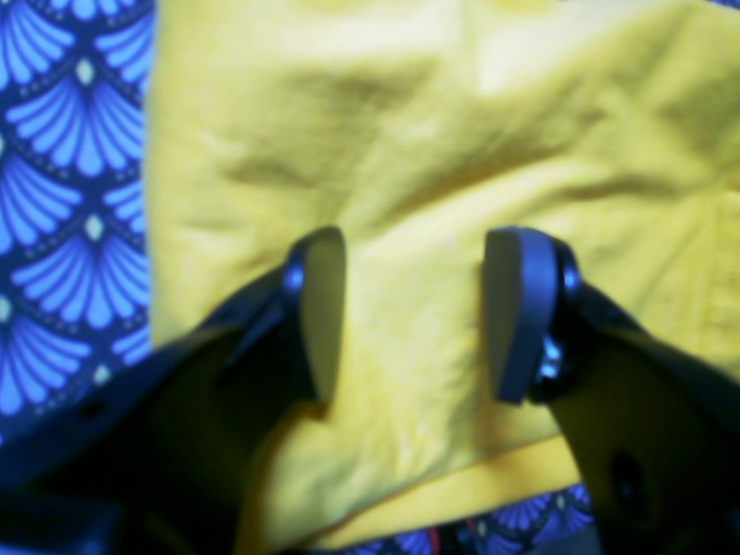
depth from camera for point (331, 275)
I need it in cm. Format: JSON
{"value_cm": 10.7}
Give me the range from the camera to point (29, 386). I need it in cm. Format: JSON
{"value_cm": 11.4}
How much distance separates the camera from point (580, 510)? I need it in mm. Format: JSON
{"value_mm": 164}
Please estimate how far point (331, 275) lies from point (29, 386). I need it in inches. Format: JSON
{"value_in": 3.2}
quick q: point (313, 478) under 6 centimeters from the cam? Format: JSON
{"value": false}
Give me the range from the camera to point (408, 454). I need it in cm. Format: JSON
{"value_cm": 12.9}
